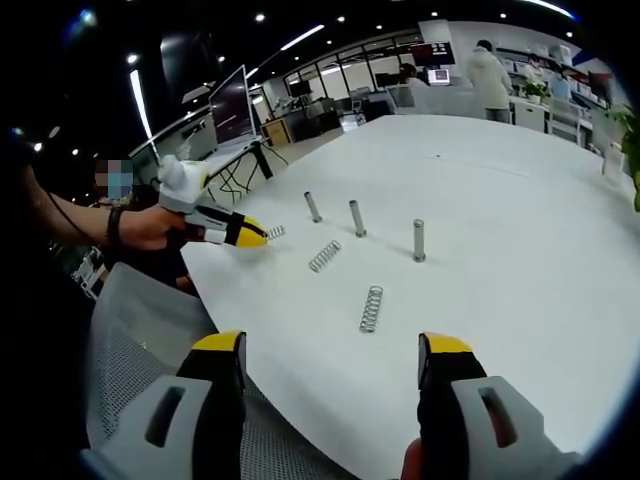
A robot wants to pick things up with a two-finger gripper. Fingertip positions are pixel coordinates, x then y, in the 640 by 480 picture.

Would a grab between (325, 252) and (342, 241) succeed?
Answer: No

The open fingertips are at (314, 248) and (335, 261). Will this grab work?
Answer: Yes

